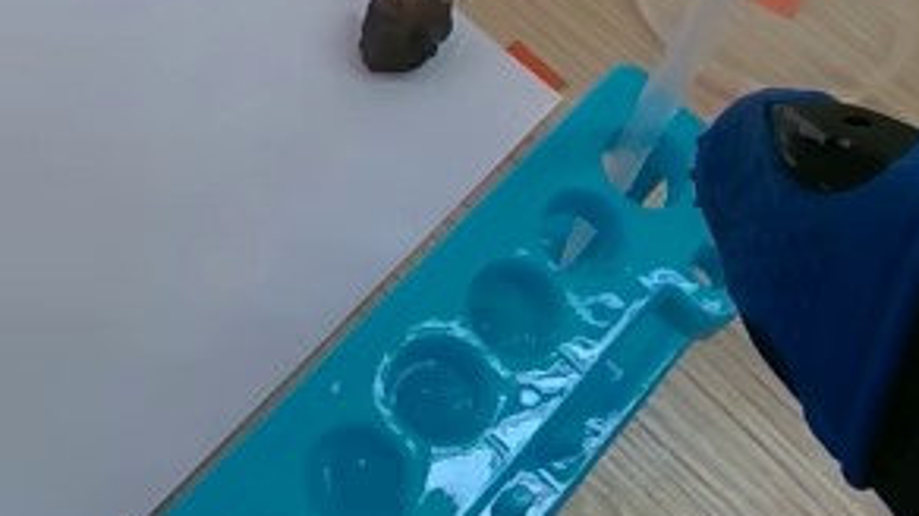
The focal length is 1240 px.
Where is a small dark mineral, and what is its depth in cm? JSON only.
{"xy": [404, 26], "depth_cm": 32.4}
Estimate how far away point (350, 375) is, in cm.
21.5
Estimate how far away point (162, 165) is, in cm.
30.9
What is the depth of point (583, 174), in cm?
24.6
